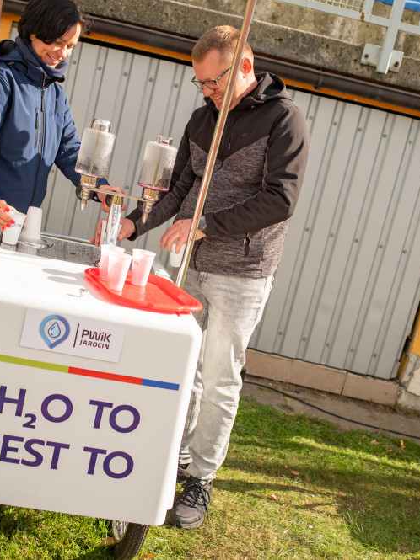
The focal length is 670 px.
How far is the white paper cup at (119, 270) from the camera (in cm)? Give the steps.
Edge pixels: (123, 252), (114, 291)
Physical size ≈ 11.7 cm
Size in pixels = √((123 − 114)² + (291 − 252)²) = 40 px
Distance = focal length × physical size ÷ size in pixels = 670 × 11.7 ÷ 40 = 196.0 cm
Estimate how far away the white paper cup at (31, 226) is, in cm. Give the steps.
Edge pixels: (36, 206), (29, 242)
Physical size ≈ 13.5 cm
Size in pixels = √((36 − 29)² + (242 − 206)²) = 37 px
Distance = focal length × physical size ÷ size in pixels = 670 × 13.5 ÷ 37 = 244.5 cm
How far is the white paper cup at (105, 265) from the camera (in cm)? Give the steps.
Edge pixels: (120, 246), (101, 280)
Physical size ≈ 11.9 cm
Size in pixels = √((120 − 101)² + (280 − 246)²) = 39 px
Distance = focal length × physical size ÷ size in pixels = 670 × 11.9 ÷ 39 = 204.4 cm
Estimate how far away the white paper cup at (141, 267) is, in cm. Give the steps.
Edge pixels: (145, 250), (138, 286)
Physical size ≈ 11.8 cm
Size in pixels = √((145 − 138)² + (286 − 250)²) = 37 px
Distance = focal length × physical size ÷ size in pixels = 670 × 11.8 ÷ 37 = 213.7 cm
